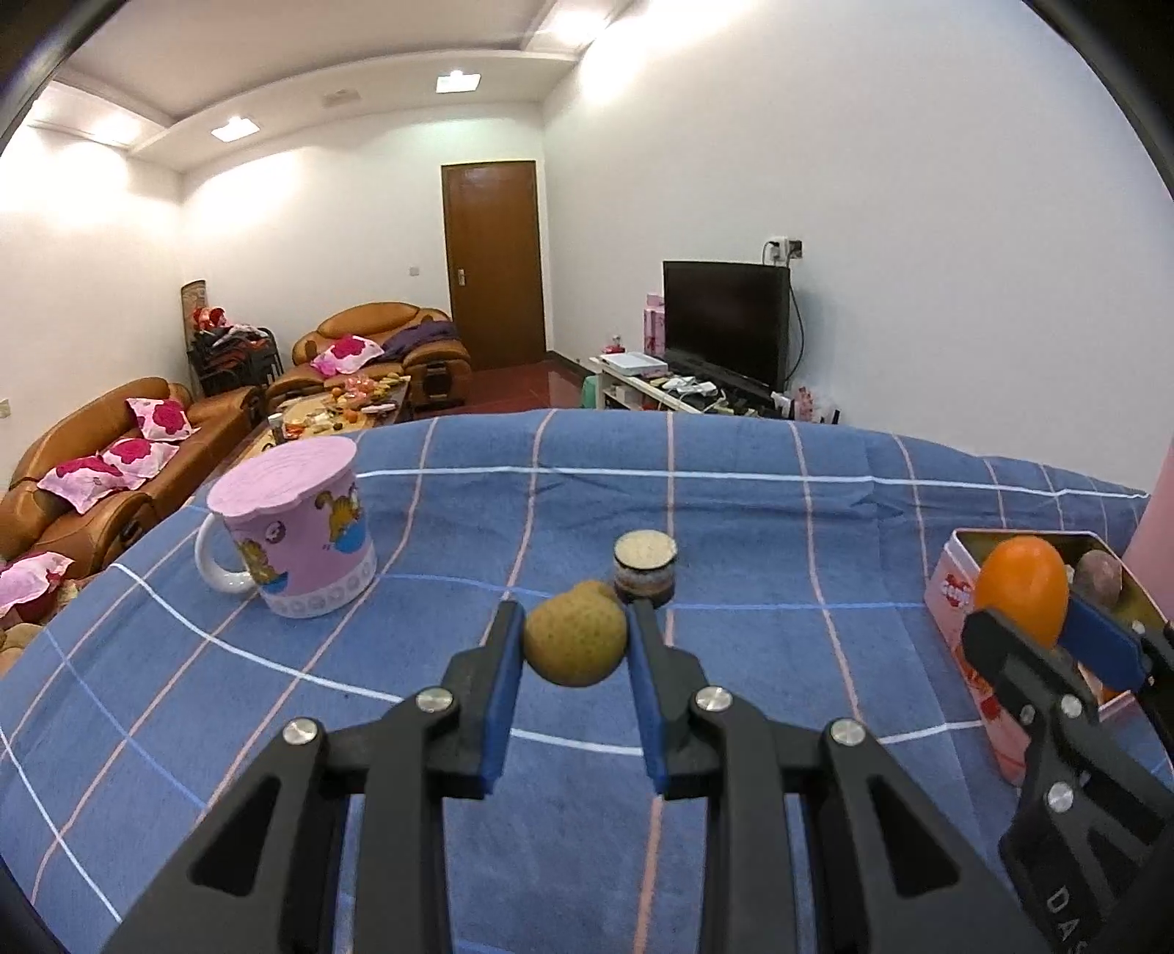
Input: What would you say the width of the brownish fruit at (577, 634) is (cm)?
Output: 3
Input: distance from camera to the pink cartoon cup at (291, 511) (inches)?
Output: 8
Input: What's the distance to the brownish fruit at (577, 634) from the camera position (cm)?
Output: 10
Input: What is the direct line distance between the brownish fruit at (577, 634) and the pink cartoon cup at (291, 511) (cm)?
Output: 18
